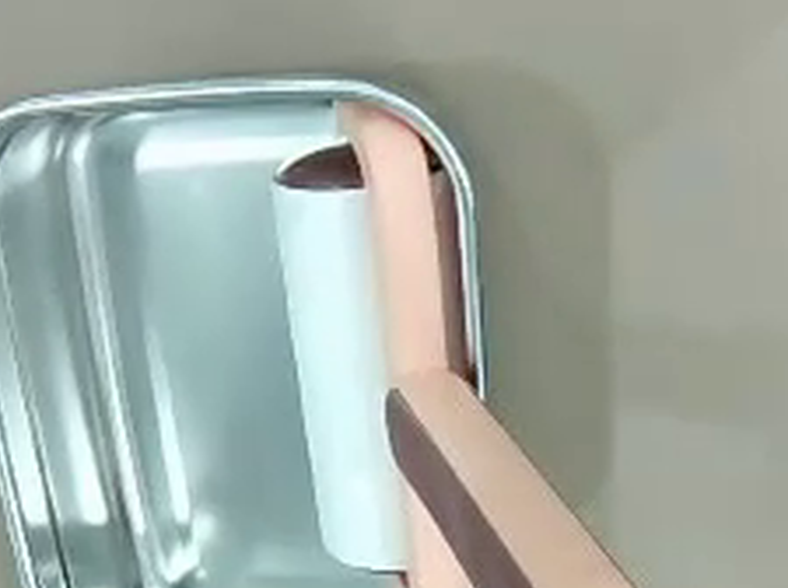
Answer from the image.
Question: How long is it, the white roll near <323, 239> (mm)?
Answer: approximately 104 mm

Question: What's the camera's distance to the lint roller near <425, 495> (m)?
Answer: approximately 0.259 m

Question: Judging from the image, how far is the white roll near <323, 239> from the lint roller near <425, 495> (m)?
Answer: approximately 0.066 m

